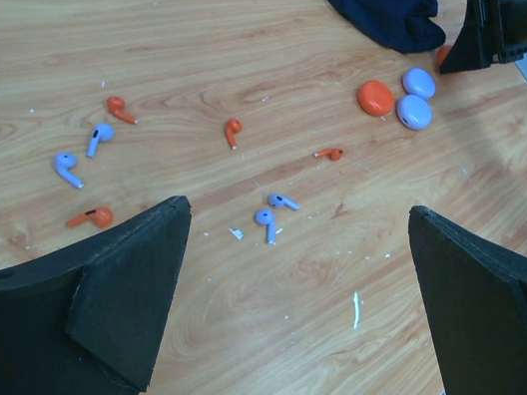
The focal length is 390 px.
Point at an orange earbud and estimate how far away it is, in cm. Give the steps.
Position in the image: (115, 103)
Edges: (111, 97), (127, 122)
Apparent size = sqrt((127 - 111)**2 + (122 - 97)**2) = 30 px
True size ~ 2.7 cm
Depth = focal length * true size / apparent size = 390 * 2.7 / 30 = 35.1 cm
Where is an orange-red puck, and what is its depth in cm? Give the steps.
Position in the image: (374, 96)
Edges: (362, 85), (389, 112)
Apparent size = sqrt((389 - 362)**2 + (112 - 85)**2) = 38 px
True size ~ 4.8 cm
Depth = focal length * true size / apparent size = 390 * 4.8 / 38 = 49.3 cm
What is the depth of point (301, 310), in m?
0.35
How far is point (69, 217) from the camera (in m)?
0.31
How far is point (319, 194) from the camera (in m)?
0.42
